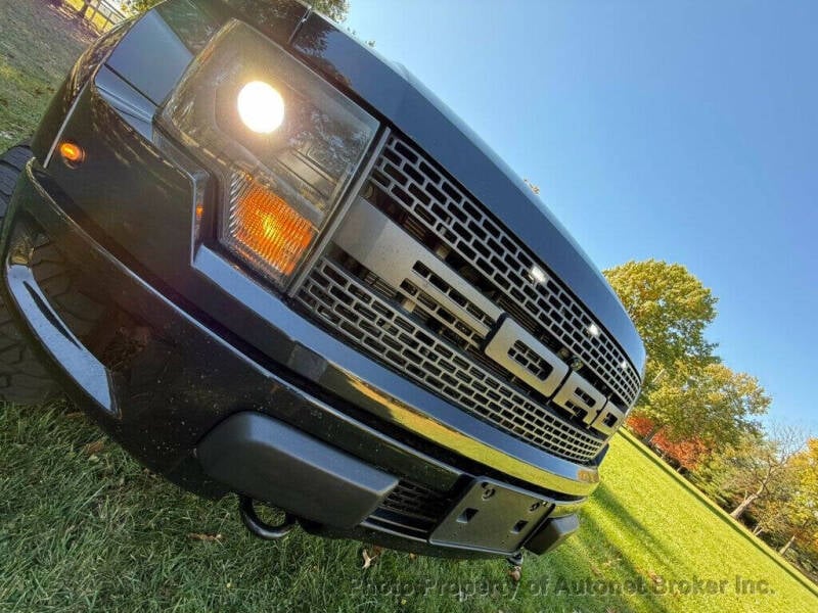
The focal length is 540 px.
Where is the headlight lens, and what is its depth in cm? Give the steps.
Location: (268, 145)
Opposite edges: (229, 25), (303, 257)
Size in pixels = sqrt((303 - 229)^2 + (257 - 25)^2) = 244 px
Real size ≈ 47.9 cm
Depth = focal length * real size / size in pixels = 540 * 47.9 / 244 = 106.0 cm
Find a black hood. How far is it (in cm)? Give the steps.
Location: (464, 163)
Opposite edges: (308, 16), (642, 344)
Size in pixels = sqrt((642 - 308)^2 + (344 - 16)^2) = 468 px
Real size ≈ 100.9 cm
Depth = focal length * real size / size in pixels = 540 * 100.9 / 468 = 116.4 cm
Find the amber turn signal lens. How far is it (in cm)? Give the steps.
Location: (269, 229)
Opposite edges: (237, 196), (299, 261)
Size in pixels = sqrt((299 - 237)^2 + (261 - 196)^2) = 90 px
Real size ≈ 17.6 cm
Depth = focal length * real size / size in pixels = 540 * 17.6 / 90 = 105.6 cm
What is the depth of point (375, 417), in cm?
114.1
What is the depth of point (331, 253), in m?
1.108
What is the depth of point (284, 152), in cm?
105.5
